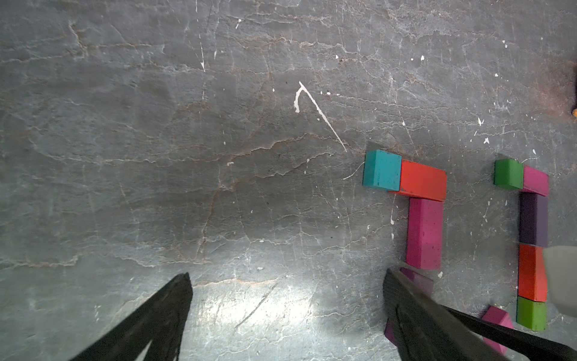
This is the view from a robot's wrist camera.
- Robot, how far forward along the gripper's axis is the red block seen at (x=423, y=179) from your fingertips (centimetres)? Leave out the unit.
= 10.5
- lateral/vertical alignment correction for the teal block seen at (x=381, y=177)
Give it in centimetres.
= right: 8.2; up: 0.5
- Estimate how far the long pink block seen at (x=425, y=211) sits to the left or right of the gripper tips. Give it in centimetres.
= right: 13.1
- How far is it, along the gripper's heading, from the fingertips to the long pink block seen at (x=425, y=211) (centimetres)? Leave out the unit.
= 9.2
- In this wrist-cam shot, is the red block seen at (x=423, y=179) right of the fingers?
= Yes
